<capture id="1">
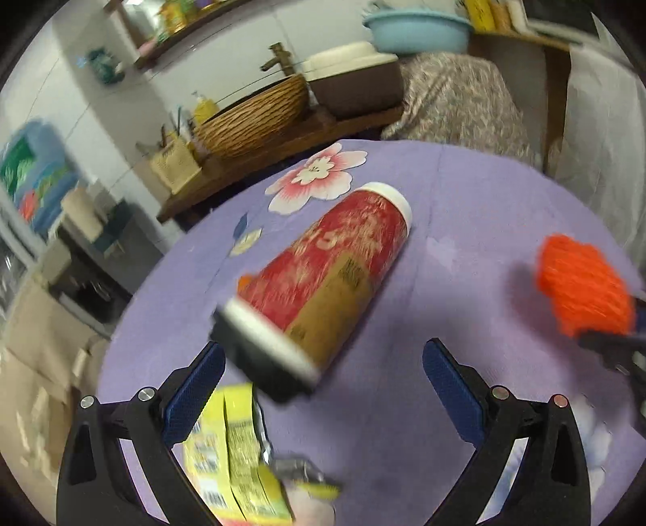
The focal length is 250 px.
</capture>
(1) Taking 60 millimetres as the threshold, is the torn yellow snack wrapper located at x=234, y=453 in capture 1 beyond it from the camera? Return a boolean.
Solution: True
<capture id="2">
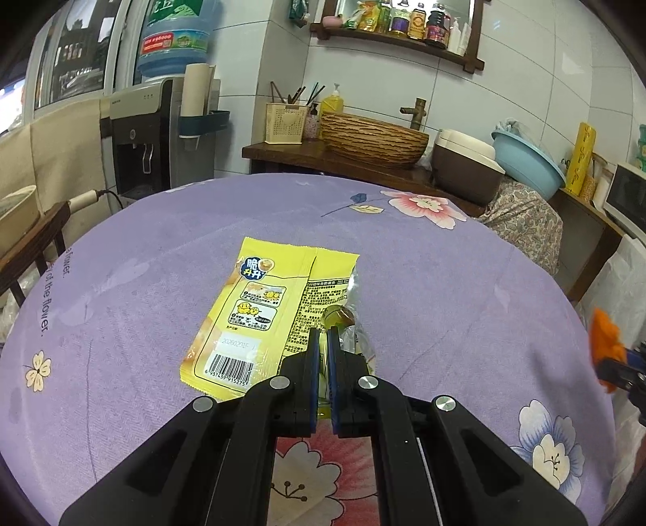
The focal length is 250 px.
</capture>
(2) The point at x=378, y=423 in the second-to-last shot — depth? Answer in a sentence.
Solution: In camera coordinates, the point at x=378, y=423 in the second-to-last shot has a depth of 144 millimetres.
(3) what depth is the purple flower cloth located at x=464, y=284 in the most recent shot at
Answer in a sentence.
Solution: Measured from the camera, the purple flower cloth located at x=464, y=284 in the most recent shot is 257 millimetres away.
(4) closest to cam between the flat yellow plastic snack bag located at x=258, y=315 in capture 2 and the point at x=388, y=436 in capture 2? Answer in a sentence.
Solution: Out of the flat yellow plastic snack bag located at x=258, y=315 in capture 2 and the point at x=388, y=436 in capture 2, closest to the camera is the point at x=388, y=436 in capture 2.
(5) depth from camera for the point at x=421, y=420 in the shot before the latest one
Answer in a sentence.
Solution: The point at x=421, y=420 in the shot before the latest one lies at roughly 135 millimetres from the camera.
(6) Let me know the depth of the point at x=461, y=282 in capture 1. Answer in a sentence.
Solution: Looking through the camera, the point at x=461, y=282 in capture 1 is about 182 millimetres away.
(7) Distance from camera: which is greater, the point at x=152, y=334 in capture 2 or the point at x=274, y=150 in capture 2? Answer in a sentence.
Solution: Between the point at x=152, y=334 in capture 2 and the point at x=274, y=150 in capture 2, the object deeper in the scene is the point at x=274, y=150 in capture 2.
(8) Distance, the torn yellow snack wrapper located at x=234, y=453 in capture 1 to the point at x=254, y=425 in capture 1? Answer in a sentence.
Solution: The point at x=254, y=425 in capture 1 lies at a distance from the torn yellow snack wrapper located at x=234, y=453 in capture 1 of about 32 millimetres.
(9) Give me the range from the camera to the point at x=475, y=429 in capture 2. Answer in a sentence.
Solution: The camera sees the point at x=475, y=429 in capture 2 at a depth of 50 millimetres.
